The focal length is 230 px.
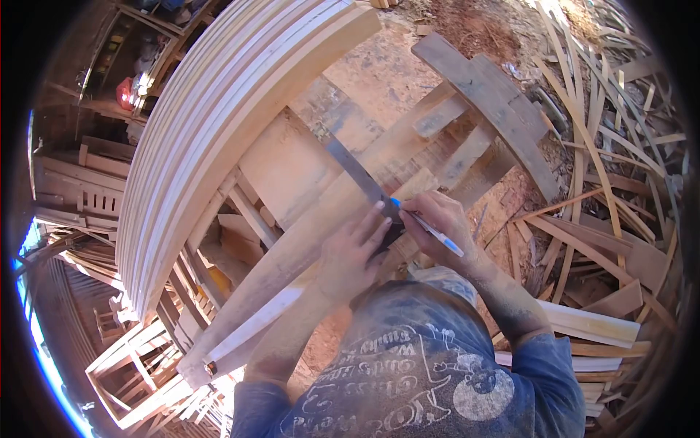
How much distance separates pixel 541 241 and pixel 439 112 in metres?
1.178

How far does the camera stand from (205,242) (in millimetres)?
972

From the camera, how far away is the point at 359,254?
344 mm

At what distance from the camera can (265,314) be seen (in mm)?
468

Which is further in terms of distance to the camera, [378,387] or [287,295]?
[287,295]

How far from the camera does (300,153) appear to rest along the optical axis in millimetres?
533

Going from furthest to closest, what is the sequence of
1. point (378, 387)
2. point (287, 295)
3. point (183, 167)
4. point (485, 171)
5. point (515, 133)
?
point (183, 167) → point (287, 295) → point (485, 171) → point (515, 133) → point (378, 387)

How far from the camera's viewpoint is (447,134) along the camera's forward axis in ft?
1.292

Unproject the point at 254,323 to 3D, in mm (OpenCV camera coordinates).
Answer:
(-261, 250, 490)

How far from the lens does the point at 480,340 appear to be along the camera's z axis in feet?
0.971

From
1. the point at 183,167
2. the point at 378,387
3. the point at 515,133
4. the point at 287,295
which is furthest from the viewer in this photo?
the point at 183,167

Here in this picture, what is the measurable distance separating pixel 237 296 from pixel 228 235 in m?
0.521

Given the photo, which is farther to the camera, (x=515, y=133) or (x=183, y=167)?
(x=183, y=167)

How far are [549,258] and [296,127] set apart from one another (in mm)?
1430

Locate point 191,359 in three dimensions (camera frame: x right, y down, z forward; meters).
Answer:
(-0.981, 0.791, 0.876)

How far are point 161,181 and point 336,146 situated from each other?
679 mm

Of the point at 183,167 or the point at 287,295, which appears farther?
the point at 183,167

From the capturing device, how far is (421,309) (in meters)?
0.332

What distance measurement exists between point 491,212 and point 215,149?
132.0cm

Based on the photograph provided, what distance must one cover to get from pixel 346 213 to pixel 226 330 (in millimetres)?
671

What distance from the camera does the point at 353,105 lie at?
1.478ft

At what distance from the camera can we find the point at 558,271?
0.936m

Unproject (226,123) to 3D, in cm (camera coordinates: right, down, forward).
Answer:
(-31.5, -24.9, 43.5)
